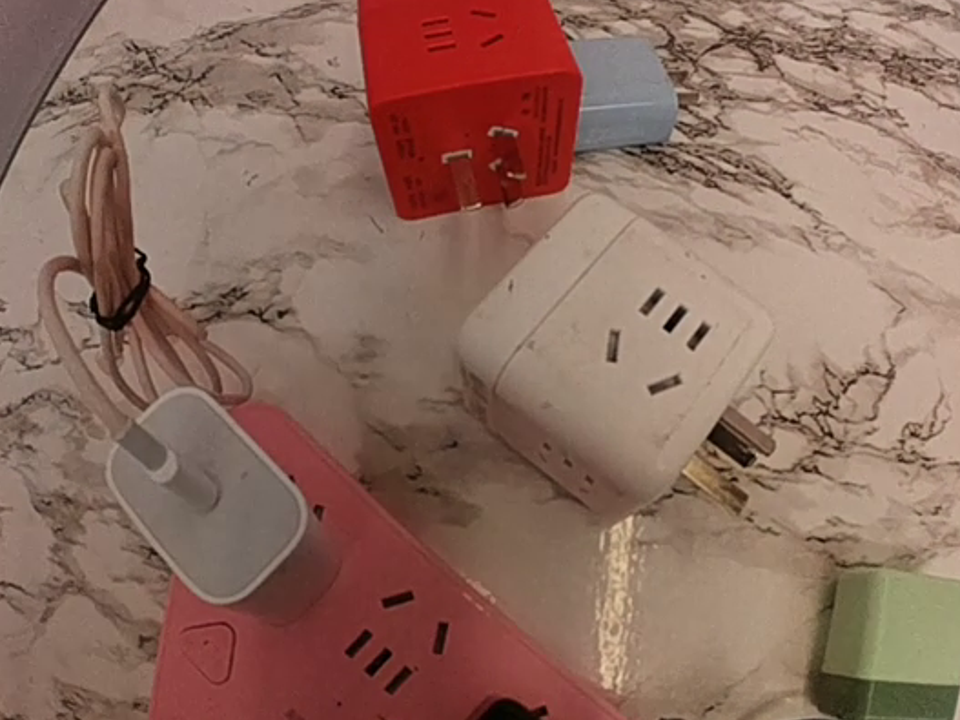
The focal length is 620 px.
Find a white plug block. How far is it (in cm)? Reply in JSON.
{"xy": [612, 349], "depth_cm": 12.9}
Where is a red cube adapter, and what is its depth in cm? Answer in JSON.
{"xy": [470, 70], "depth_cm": 14.6}
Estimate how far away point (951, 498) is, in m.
0.181
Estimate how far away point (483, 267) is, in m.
0.196
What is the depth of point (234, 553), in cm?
9.9
